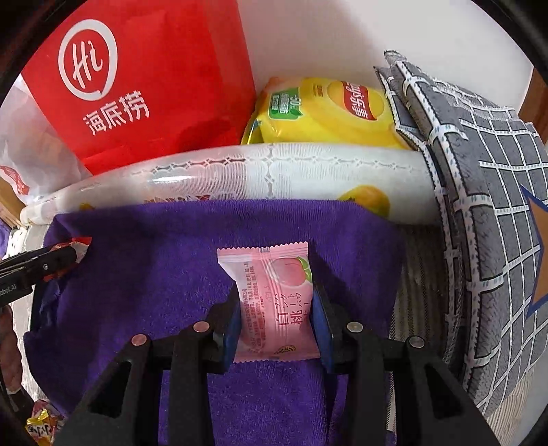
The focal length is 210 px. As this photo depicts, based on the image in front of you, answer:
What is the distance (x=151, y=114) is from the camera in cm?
12.7

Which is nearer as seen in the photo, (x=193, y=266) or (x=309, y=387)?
(x=309, y=387)

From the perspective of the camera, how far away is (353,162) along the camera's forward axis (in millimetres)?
123

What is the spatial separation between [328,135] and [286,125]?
34mm

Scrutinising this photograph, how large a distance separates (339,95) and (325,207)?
12.9 centimetres

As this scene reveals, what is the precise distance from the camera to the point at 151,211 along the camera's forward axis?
0.447 ft

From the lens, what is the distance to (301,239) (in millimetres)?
127

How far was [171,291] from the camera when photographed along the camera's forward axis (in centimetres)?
13.4

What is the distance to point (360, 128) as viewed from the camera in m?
0.157

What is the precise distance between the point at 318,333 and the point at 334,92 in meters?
0.203

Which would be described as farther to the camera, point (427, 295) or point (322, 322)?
point (427, 295)

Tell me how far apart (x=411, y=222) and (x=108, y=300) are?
254 mm

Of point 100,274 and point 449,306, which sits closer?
point 449,306

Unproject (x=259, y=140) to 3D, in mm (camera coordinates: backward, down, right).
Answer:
(-161, -75, -15)

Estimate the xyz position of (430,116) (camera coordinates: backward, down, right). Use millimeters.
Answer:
(-85, -67, 88)

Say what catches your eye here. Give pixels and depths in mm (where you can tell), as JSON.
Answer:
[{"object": "yellow chip bag", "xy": [329, 113], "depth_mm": 159}, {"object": "red packet", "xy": [77, 243]}, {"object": "grey checked cushion", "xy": [480, 206]}, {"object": "pink peach snack packet", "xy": [274, 302], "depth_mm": 99}]

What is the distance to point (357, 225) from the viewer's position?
4.62 inches

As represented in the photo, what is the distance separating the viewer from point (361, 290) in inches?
4.11
